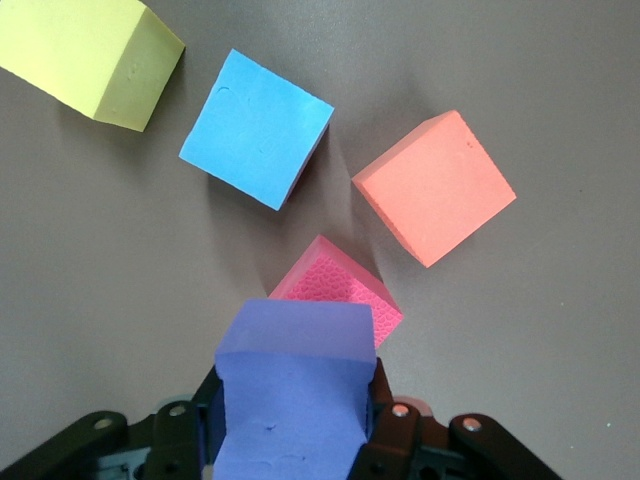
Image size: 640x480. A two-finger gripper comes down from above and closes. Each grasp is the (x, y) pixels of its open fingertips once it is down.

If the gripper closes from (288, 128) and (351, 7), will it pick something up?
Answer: No

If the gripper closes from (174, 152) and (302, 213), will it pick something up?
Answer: Yes

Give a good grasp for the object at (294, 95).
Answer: [[201, 102], [322, 171]]

